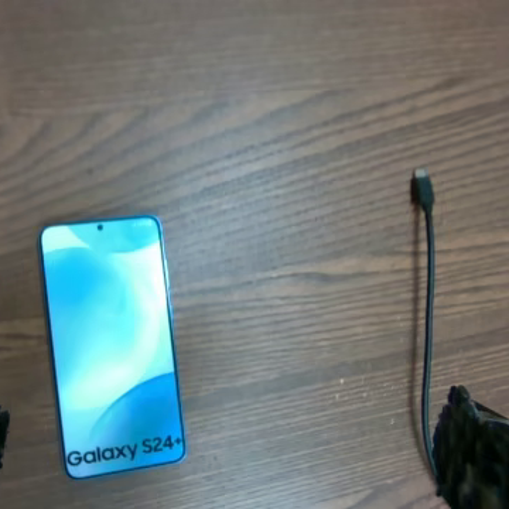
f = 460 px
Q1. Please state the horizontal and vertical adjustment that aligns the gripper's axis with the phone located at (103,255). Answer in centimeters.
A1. To center the phone located at (103,255) on the tool axis, the gripper moves 7.5 cm to the left and 5.3 cm down.

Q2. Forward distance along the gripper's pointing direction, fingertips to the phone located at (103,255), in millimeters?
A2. Along the tool axis, the phone located at (103,255) sits beyond the tool tip by 185 mm.

